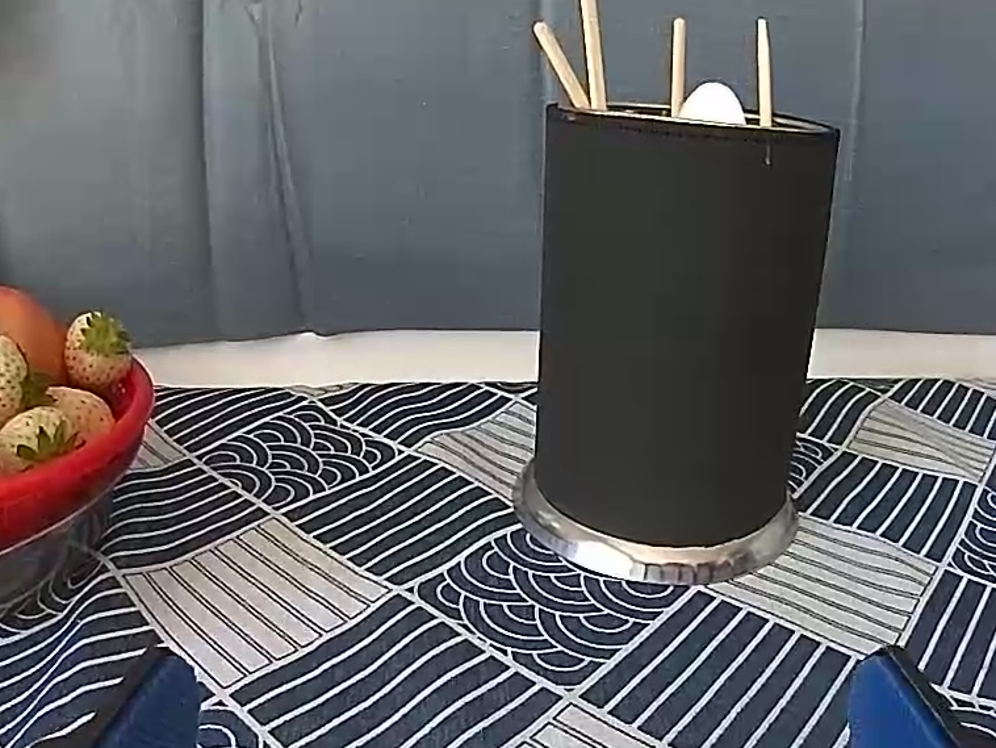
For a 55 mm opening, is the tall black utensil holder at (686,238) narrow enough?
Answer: No.
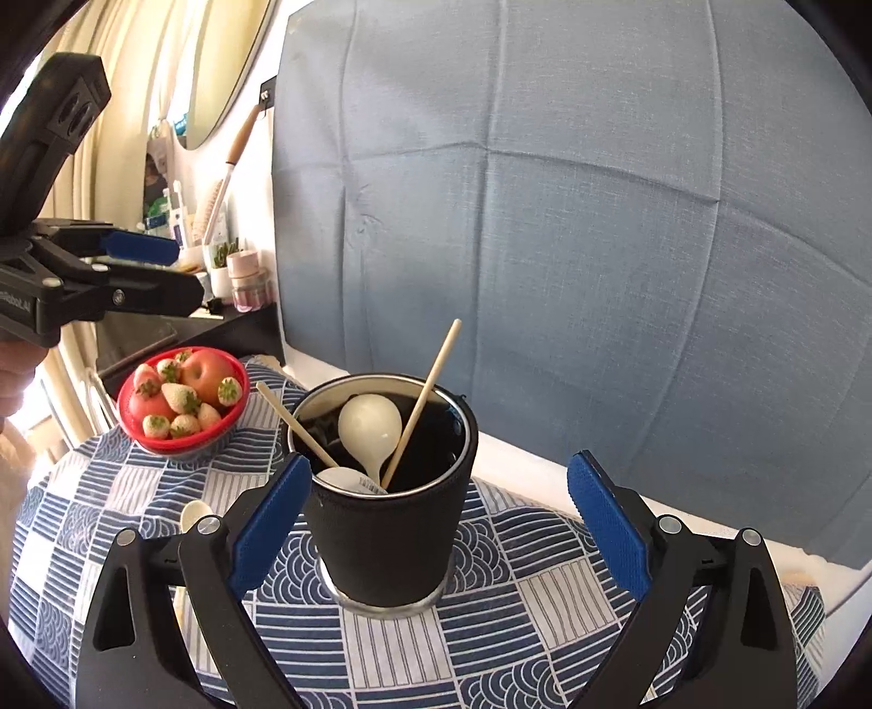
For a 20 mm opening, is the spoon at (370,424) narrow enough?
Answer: No.
